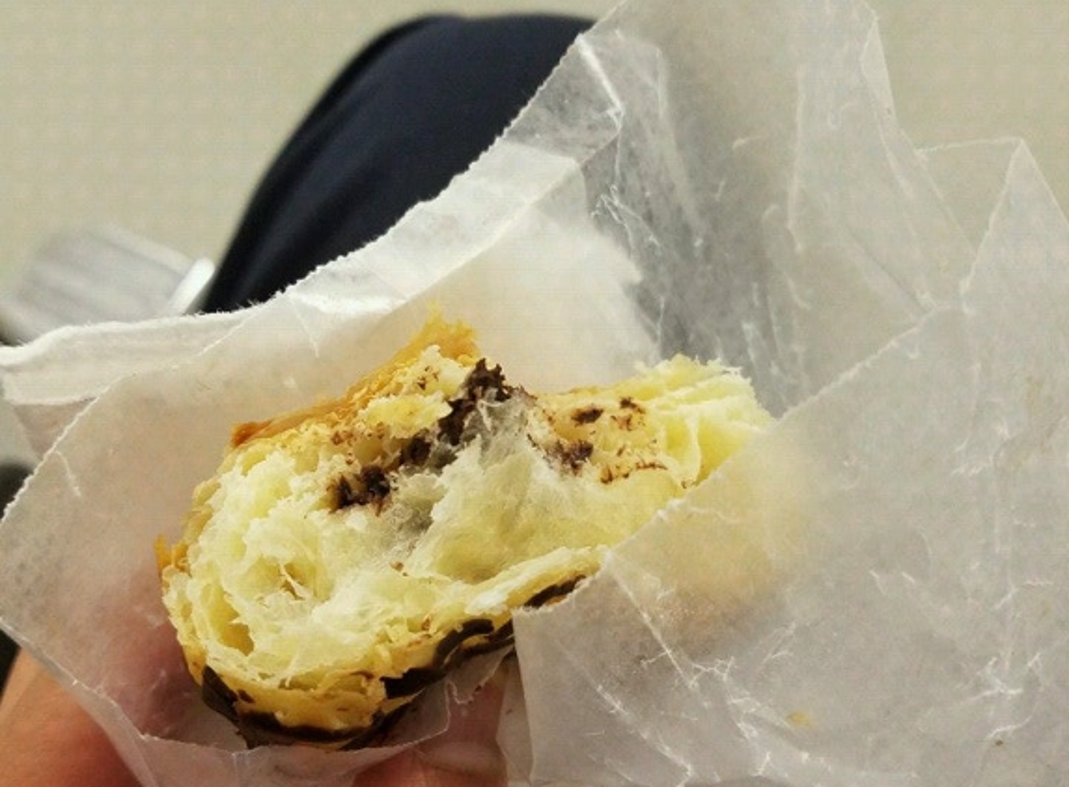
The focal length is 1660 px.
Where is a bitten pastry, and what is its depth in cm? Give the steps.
Pixel: (422, 524)
Edge pixels: (181, 642), (735, 373)
Apparent size = sqrt((735 - 181)**2 + (642 - 373)**2) = 616 px
Physical size ~ 8.5 cm
Depth = focal length * physical size / apparent size = 1660 * 8.5 / 616 = 22.9 cm
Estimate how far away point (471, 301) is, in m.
0.26
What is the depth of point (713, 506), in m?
0.21
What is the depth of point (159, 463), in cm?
24.5
